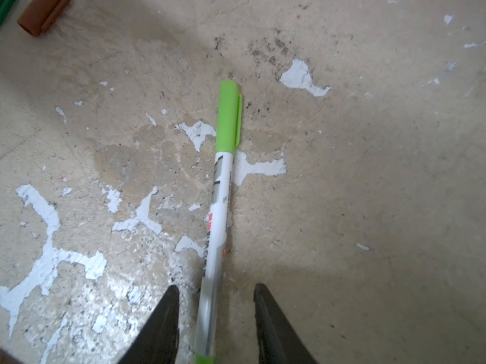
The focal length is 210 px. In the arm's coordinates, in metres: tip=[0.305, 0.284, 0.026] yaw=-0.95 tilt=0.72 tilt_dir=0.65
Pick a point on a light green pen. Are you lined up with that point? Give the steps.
Light green pen: at (214, 220)
Going straight down, the gripper lands at: (212, 293)
Offset right in the picture ≈ 0.001 m
Offset up in the picture ≈ 0.032 m
Picture right, in the arm's axes = (cos(yaw), sin(yaw)) = (cos(-0.95), sin(-0.95)) = (0.582, -0.813)
Picture up, in the arm's axes = (-sin(yaw), cos(yaw)) = (0.813, 0.582)
Move = offset right × picture right + offset up × picture up = 0.001 × (0.582, -0.813) + 0.032 × (0.813, 0.582) = (0.027, 0.018) m
Target = tip + move = (0.305, 0.284) + (0.027, 0.018) = (0.332, 0.302) m
Distance to move = √(0.027² + 0.018²) = 0.032 m
Lined up (within 0.02 m)? 0.032 ≥ 0.02, so no
